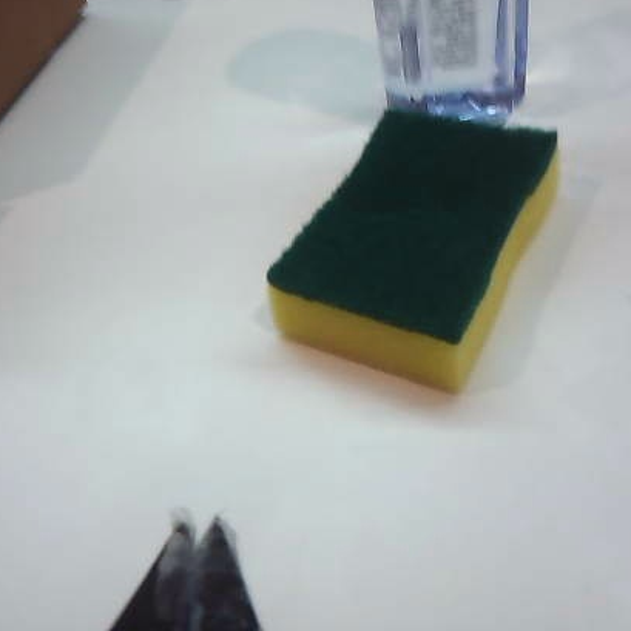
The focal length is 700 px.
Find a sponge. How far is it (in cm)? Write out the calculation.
Pixel: (392, 280)
Edges: (335, 193), (509, 277)
Size in pixels = √((509 - 335)² + (277 - 193)²) = 193 px
True size ≈ 6.8 cm
Distance = focal length × true size / size in pixels = 700 × 6.8 / 193 = 24.7 cm
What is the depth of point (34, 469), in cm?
23.9
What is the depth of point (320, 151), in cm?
33.1
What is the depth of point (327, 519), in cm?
20.4
